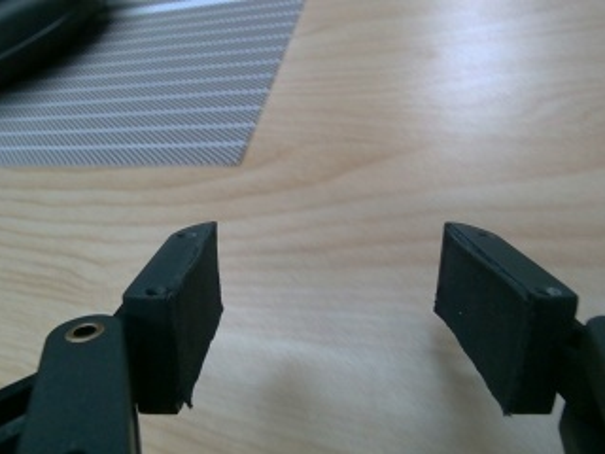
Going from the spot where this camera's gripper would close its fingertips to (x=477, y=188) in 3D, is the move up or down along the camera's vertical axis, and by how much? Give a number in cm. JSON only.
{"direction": "up", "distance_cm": 2.0}

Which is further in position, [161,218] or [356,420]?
[161,218]

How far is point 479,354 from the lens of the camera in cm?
8.2

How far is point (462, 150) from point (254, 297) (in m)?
0.095

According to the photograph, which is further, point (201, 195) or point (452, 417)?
point (201, 195)

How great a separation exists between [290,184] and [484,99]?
0.286 feet

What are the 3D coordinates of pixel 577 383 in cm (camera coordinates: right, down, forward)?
(4.4, 2.5, 6.6)

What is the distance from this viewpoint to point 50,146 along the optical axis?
220 millimetres

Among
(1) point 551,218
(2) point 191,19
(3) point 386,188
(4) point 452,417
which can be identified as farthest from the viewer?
(2) point 191,19

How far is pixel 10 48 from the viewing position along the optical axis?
10.00 inches

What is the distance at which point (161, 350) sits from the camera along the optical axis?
0.070 metres

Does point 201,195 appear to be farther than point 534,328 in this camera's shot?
Yes

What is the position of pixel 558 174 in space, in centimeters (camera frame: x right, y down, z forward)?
(8.7, -1.8, 14.0)

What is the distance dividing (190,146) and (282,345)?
110 millimetres

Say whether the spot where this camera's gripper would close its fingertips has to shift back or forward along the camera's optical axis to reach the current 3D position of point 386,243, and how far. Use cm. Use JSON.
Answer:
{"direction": "forward", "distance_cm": 2.7}

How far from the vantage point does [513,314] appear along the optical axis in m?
0.071

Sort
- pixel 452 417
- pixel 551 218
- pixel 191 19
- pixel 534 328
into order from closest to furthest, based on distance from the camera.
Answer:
1. pixel 534 328
2. pixel 452 417
3. pixel 551 218
4. pixel 191 19

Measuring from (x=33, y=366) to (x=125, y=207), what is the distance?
70 millimetres

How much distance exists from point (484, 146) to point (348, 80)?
0.074 meters

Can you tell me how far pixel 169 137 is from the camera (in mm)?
201

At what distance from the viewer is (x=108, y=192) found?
7.37 inches

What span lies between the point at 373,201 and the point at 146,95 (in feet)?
0.499

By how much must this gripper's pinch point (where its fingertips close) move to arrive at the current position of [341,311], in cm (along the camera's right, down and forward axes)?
(0.5, 2.0, 1.6)

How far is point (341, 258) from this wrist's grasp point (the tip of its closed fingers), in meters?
0.028

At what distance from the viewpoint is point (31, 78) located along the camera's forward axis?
275mm

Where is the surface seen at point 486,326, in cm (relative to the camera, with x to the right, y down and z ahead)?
(3.5, 1.9, 7.9)

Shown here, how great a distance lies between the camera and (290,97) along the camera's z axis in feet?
0.651
